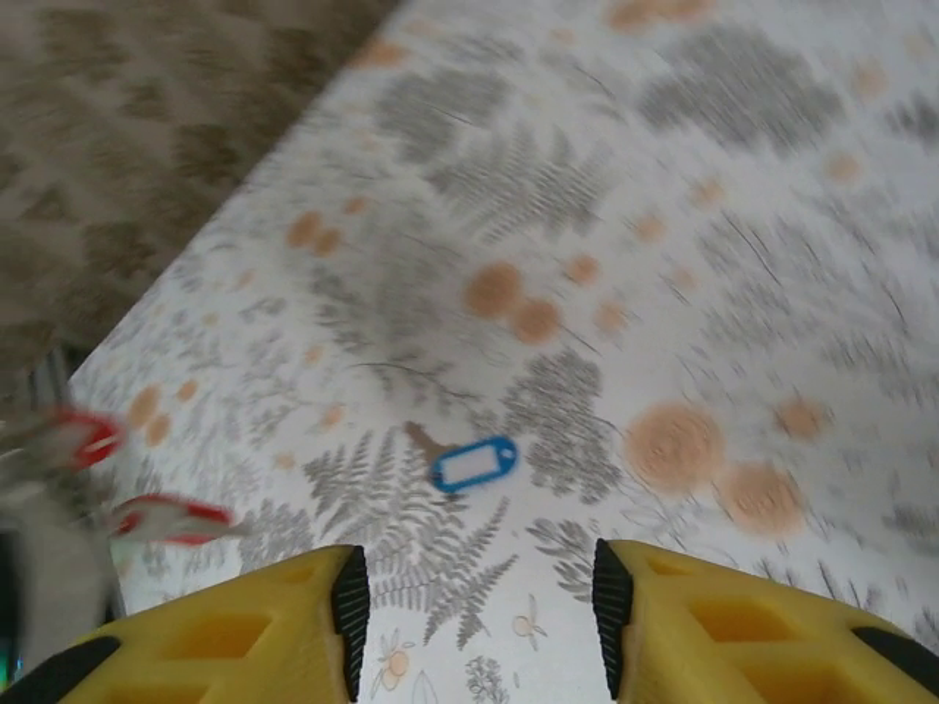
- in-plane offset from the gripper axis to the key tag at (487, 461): right: 0.8 cm, down: 10.8 cm
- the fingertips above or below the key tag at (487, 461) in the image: below
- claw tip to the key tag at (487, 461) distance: 20.9 cm
